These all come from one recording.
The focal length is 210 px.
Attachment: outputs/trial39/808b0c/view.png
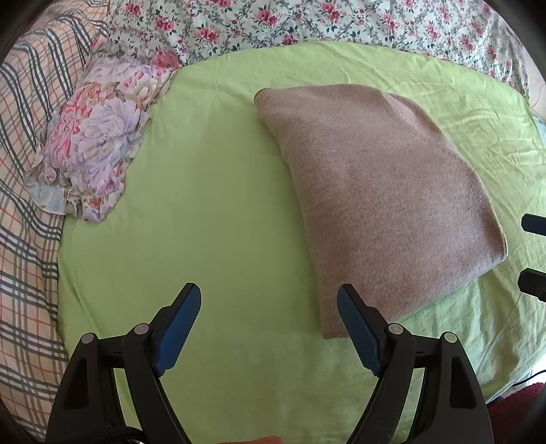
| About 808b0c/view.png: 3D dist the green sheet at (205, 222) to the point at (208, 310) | 10.2 centimetres |
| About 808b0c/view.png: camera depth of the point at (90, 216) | 27.1 centimetres |
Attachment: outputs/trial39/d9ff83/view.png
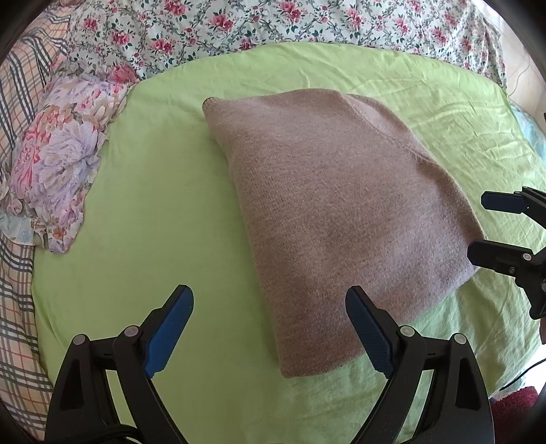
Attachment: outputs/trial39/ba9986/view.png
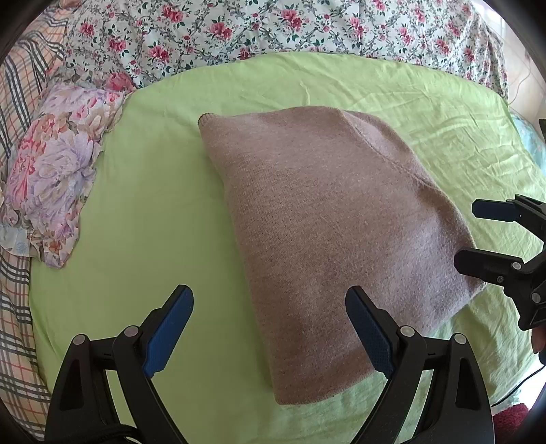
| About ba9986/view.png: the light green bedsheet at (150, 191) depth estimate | 26.3 centimetres |
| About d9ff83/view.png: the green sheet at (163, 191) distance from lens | 25.3 centimetres |
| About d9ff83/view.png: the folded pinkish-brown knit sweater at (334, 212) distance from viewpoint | 15.2 centimetres |
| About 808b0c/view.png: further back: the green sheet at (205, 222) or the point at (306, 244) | The green sheet at (205, 222) |
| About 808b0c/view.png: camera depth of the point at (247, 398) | 15.2 centimetres |
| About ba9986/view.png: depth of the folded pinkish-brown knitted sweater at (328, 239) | 15.2 centimetres |
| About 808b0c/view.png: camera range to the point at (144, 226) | 25.9 centimetres |
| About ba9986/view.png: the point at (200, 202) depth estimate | 24.7 centimetres |
